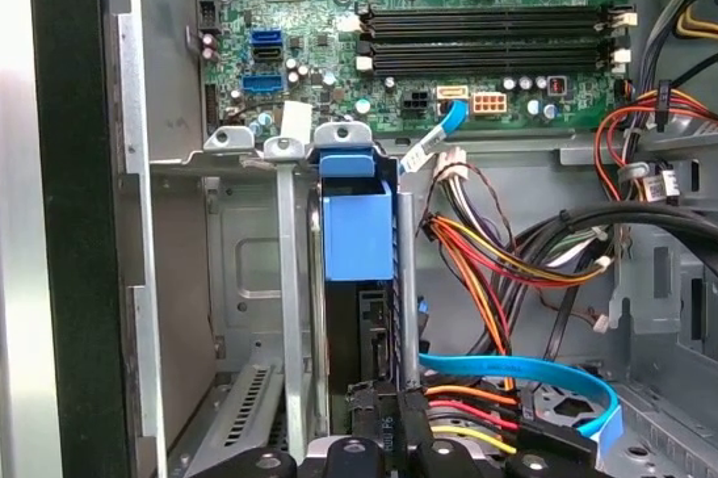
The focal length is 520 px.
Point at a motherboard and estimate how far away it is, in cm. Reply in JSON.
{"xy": [373, 8], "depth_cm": 29.6}
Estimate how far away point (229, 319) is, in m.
0.32
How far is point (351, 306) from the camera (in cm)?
16.7
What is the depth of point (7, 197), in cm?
31.6
